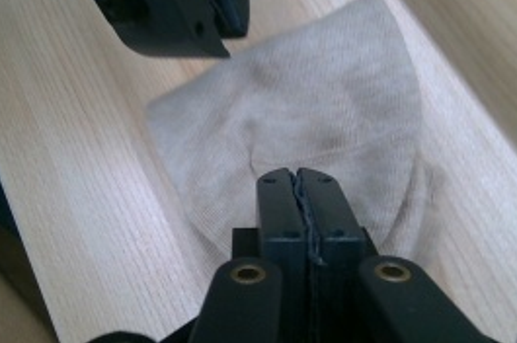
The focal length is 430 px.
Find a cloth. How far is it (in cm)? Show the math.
Position in the image: (311, 102)
Edges: (185, 213), (419, 112)
Size in the image = √((419 - 185)² + (213 - 112)²) = 255 px
Physical size ≈ 9.0 cm
Distance = focal length × physical size / size in the image = 430 × 9.0 / 255 = 15.2 cm
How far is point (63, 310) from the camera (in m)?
0.149
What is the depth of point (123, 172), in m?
0.159
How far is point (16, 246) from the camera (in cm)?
20.2
